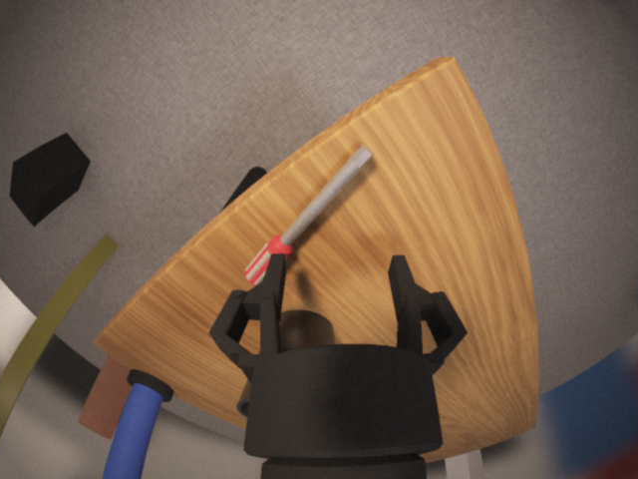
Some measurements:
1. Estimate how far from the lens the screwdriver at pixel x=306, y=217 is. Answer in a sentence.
The depth is 0.158 m.
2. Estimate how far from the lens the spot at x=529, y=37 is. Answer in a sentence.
The depth is 0.644 m.
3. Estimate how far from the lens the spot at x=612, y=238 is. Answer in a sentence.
The depth is 1.120 m.
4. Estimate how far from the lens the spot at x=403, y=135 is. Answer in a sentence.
The depth is 0.138 m.
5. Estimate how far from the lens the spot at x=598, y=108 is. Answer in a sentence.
The depth is 0.722 m.
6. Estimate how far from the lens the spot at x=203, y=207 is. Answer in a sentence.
The depth is 1.200 m.
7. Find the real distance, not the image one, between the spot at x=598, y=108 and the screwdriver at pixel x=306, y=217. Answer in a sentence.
My estimate is 1.580 m.
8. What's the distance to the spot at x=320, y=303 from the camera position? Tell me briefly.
About 0.219 m from the camera.
